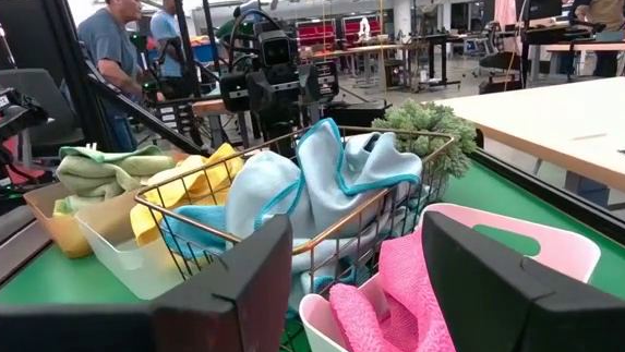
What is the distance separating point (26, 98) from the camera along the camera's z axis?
0.867 m

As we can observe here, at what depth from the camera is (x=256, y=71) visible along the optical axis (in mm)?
554

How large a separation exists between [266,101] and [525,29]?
395.8 centimetres

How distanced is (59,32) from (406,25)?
14.842 feet

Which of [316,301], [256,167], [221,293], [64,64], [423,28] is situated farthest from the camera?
[423,28]

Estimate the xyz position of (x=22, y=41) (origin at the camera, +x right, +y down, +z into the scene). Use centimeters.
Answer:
(-215.0, -99.5, 265.0)

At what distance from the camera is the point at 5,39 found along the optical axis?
2607mm

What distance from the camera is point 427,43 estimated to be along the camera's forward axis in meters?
4.432

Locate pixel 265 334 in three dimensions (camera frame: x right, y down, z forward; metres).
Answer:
(-0.010, 0.034, 0.075)

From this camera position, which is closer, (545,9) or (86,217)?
(86,217)

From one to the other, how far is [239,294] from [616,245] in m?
0.476

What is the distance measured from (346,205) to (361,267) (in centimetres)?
5.6

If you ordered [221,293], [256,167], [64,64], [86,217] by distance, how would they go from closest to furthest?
[221,293], [256,167], [86,217], [64,64]

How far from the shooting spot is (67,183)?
535 mm

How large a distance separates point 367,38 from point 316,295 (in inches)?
183.91

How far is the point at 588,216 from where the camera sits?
1.409 ft

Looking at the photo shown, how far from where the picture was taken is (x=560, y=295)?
58 mm

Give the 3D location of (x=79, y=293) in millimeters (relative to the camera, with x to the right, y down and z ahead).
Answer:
(-275, 139, 420)

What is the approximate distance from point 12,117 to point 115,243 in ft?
1.752

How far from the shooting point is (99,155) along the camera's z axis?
0.545 m

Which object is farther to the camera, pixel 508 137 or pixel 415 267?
pixel 508 137

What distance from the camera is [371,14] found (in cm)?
442.5

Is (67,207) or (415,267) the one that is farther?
(67,207)
